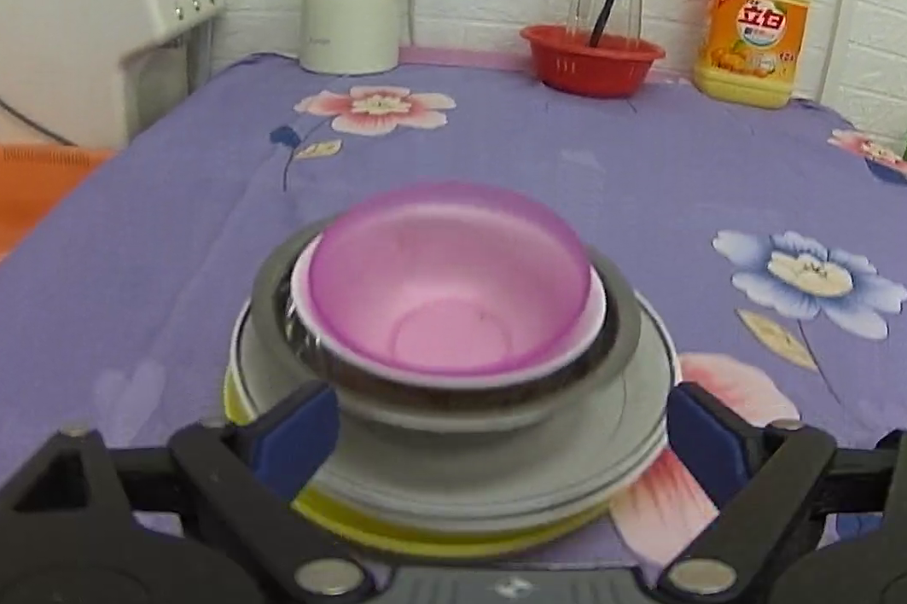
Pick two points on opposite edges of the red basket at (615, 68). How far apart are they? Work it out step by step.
True span ≈ 14.2 cm
Opposite edges: (531, 53), (647, 73)
Apparent span = √((647 − 531)² + (73 − 53)²) = 118 px
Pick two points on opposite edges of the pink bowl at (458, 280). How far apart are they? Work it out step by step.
True span ≈ 10.1 cm
Opposite edges: (308, 271), (590, 287)
Apparent span = √((590 − 308)² + (287 − 271)²) = 282 px
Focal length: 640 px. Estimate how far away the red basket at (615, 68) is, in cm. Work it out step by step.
Distance = focal length × true span ÷ apparent span = 640 × 14.2 ÷ 118 = 77.0 cm
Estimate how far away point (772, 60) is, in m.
0.805
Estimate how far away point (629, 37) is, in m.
0.749
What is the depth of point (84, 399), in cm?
22.2
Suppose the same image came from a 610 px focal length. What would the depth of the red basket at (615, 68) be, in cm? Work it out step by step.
Distance = focal length × true span ÷ apparent span = 610 × 14.2 ÷ 118 = 73.4 cm
